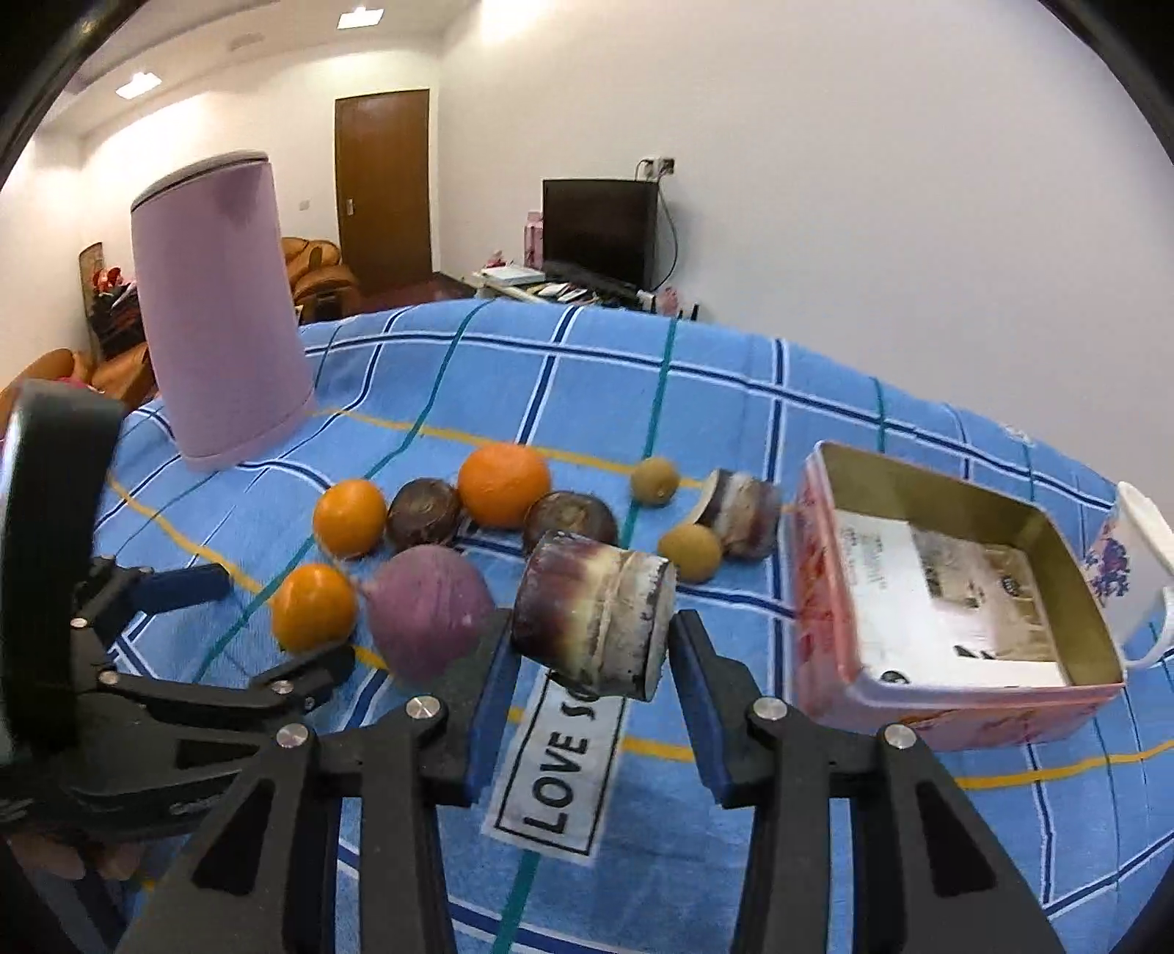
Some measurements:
Check whether the purple-and-white sugarcane chunk near (593,613) measures more than 18 millimeters from side to side. (yes/no) Answer: yes
Say which is more distant from the camera: the purple-and-white sugarcane chunk near (593,613) or the pink tin box near (946,587). Answer: the pink tin box
